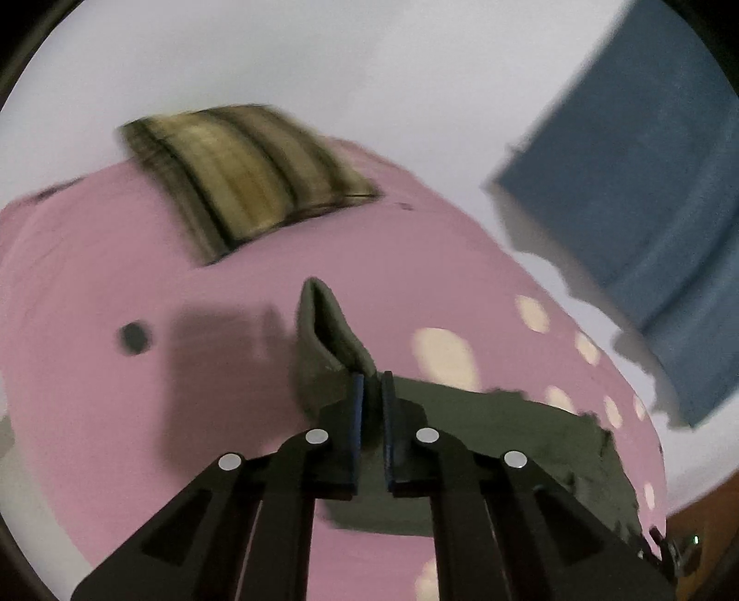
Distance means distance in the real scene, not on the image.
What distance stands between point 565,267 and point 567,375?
17.64 inches

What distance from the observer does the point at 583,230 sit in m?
0.598

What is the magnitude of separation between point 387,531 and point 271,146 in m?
0.477

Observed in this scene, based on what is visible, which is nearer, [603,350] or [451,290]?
[451,290]

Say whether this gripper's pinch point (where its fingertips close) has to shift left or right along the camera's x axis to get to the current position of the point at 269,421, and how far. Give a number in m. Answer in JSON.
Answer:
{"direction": "left", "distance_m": 0.082}

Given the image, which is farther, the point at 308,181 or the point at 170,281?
the point at 308,181

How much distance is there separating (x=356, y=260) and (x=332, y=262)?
40 mm

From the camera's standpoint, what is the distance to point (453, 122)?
70.8 cm

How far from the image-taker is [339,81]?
25.82 inches

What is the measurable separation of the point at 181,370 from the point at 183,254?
145mm

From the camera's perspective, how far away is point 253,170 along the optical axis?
1.014ft

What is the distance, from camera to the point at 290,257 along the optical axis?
34.0 centimetres

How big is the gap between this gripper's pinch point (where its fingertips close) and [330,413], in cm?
4.3

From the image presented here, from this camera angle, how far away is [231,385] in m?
0.210

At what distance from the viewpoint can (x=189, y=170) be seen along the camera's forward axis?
0.268m

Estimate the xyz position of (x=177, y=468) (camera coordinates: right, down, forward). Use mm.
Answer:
(-139, 114, 144)

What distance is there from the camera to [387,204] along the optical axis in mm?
554

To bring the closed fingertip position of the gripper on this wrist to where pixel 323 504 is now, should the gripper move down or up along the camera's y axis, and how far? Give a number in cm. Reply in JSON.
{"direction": "down", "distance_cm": 11.5}

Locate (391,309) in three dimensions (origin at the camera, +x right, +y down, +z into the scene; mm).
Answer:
(27, 0, 361)

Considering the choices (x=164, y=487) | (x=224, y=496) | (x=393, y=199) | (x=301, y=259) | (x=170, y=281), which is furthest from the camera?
(x=393, y=199)

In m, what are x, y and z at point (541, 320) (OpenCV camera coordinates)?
(0.377, 0.023, 0.543)

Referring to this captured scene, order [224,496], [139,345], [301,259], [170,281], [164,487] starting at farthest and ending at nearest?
[301,259], [170,281], [139,345], [164,487], [224,496]

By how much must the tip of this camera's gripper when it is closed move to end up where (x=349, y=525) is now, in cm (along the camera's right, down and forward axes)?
(-1.6, 13.4, 4.3)

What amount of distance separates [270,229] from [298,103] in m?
0.588

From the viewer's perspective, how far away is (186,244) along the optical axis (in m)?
0.276

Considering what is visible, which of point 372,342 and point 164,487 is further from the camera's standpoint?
point 372,342

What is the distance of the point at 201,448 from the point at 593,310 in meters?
1.086
